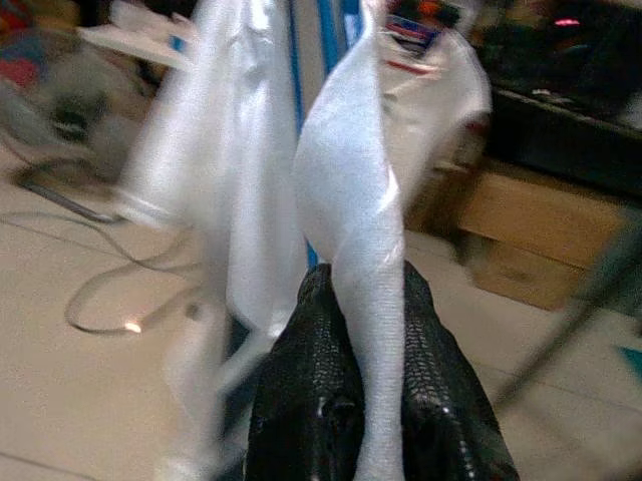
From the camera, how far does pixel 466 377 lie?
2.35 inches

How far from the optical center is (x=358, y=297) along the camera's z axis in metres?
0.062

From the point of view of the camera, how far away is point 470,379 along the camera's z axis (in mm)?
60

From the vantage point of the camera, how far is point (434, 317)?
0.067 metres

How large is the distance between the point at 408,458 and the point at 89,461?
37.53 inches

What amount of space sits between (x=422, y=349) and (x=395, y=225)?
0.019 metres

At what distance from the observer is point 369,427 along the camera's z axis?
57 millimetres

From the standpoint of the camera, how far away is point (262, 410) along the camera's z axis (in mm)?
60

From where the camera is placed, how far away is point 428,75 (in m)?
0.754

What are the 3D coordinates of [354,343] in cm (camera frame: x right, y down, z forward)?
(0.5, 1.6, 6.1)

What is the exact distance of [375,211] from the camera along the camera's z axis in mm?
62

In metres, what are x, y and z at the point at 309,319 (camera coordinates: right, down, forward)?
(-0.002, 0.014, 0.066)

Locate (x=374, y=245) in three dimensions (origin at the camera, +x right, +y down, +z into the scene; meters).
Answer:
(0.008, 0.001, 0.061)

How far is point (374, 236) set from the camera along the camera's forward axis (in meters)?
0.062
